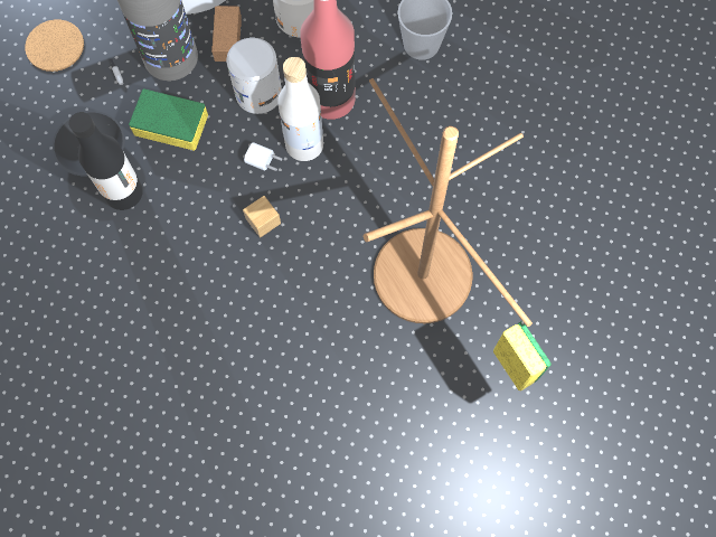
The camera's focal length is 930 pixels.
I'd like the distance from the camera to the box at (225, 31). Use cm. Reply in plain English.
It's about 149 cm away.

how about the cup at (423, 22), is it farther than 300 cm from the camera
No.

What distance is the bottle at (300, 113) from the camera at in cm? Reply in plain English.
131 cm or so.

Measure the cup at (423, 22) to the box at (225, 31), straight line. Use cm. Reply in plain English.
Roughly 32 cm in a straight line.

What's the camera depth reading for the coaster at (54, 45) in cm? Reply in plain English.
Estimated at 152 cm.

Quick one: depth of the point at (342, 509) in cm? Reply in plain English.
Approximately 129 cm.

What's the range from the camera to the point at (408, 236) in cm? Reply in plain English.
Around 140 cm.

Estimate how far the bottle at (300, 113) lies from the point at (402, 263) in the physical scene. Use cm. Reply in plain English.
Estimated: 27 cm.

